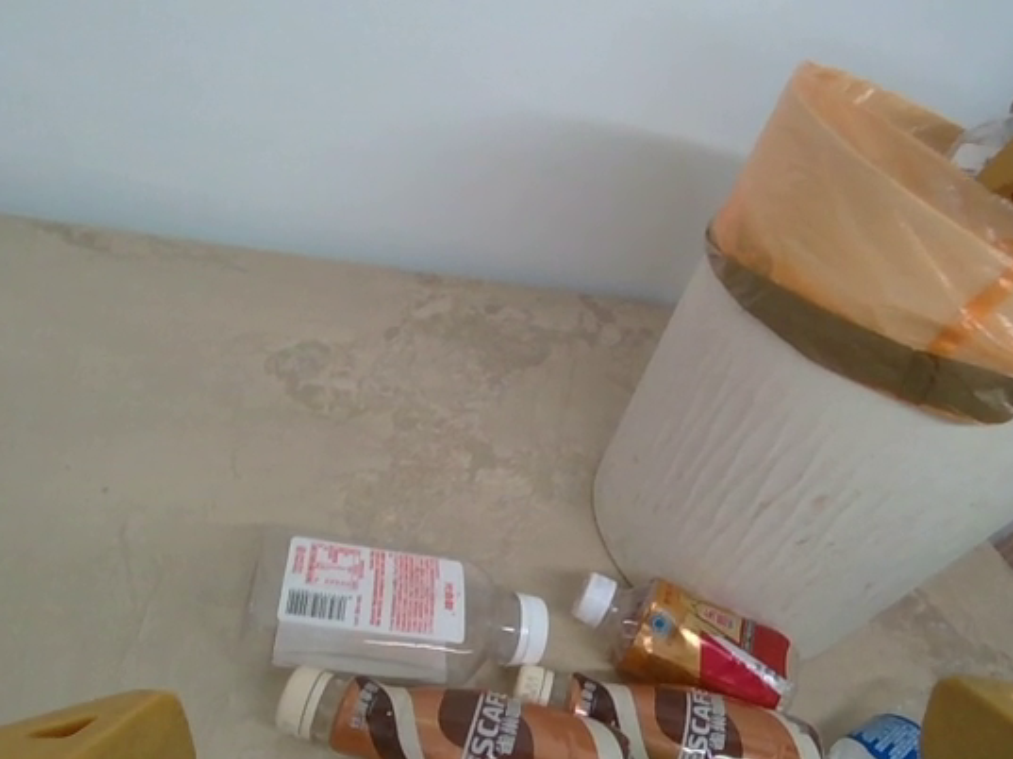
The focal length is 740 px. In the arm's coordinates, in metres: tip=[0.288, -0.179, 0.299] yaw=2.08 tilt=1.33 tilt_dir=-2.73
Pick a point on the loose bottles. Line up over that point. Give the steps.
Loose bottles: at (514, 746)
Going straight down, the gripper lands: below the picture
Error right in the picture: about 0.071 m
Error up in the picture: about 0.113 m
Picture right, in the arm's axes = (cos(yaw), sin(yaw)) = (cos(2.08), sin(2.08)) = (-0.487, 0.873)
Picture up, in the arm's axes = (-sin(yaw), cos(yaw)) = (-0.873, -0.487)
Move = error right * picture right + error up * picture up = 0.071 * (-0.487, 0.873) + 0.113 * (-0.873, -0.487) = (-0.133, 0.007) m
Target = tip + move = (0.288, -0.179) + (-0.133, 0.007) = (0.155, -0.172) m
Length of the move = sqrt((-0.133)^2 + 0.007^2) = 0.133 m
Lined up already (within 0.02 m)? 0.133 >= 0.02, so no
